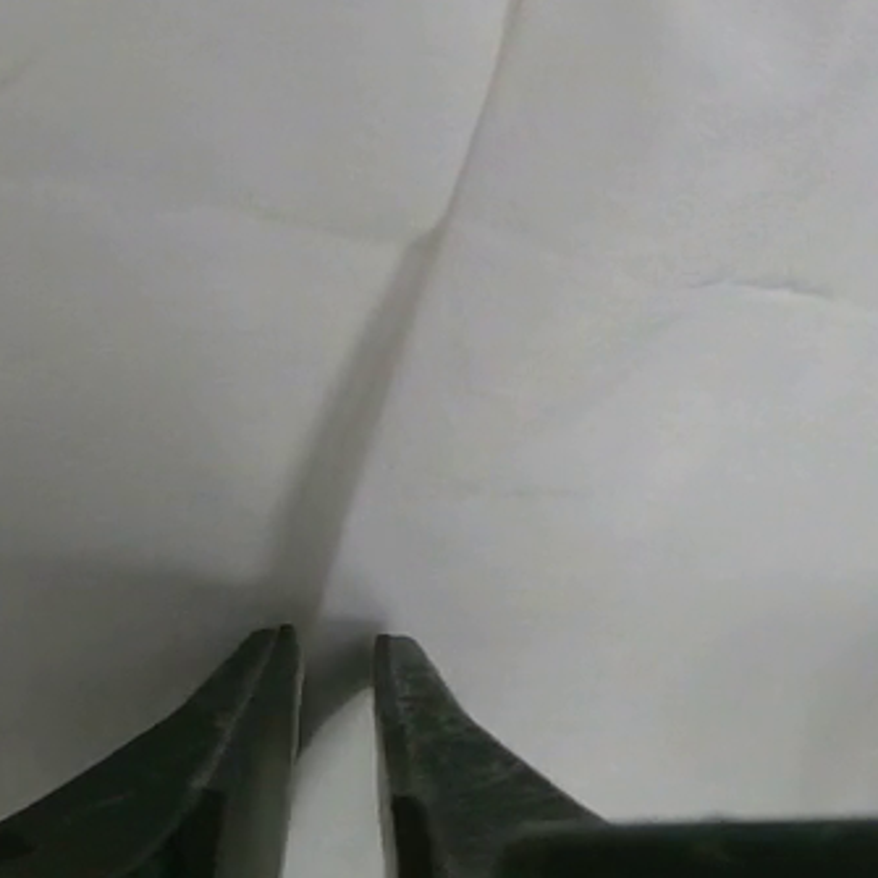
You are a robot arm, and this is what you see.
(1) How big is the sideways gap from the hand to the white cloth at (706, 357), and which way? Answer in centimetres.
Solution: 5.6 cm right
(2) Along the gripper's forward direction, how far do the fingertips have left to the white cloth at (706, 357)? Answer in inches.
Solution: 1.4 in
